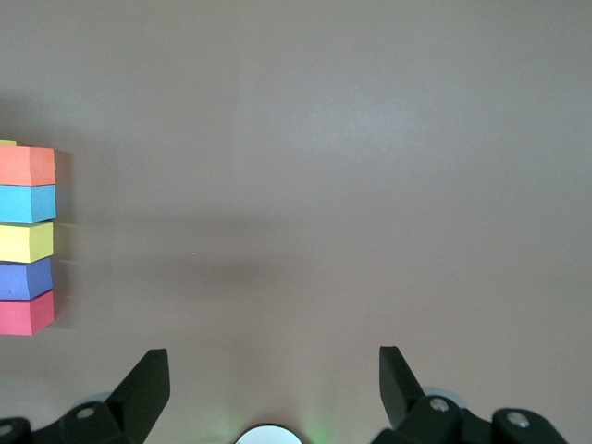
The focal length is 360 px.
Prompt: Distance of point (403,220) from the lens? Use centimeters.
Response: 65

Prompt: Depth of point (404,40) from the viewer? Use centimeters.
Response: 60

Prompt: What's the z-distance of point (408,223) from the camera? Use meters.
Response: 0.65

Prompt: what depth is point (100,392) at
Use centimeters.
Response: 70

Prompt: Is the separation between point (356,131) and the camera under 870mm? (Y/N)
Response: Y

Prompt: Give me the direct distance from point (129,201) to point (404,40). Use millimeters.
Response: 551

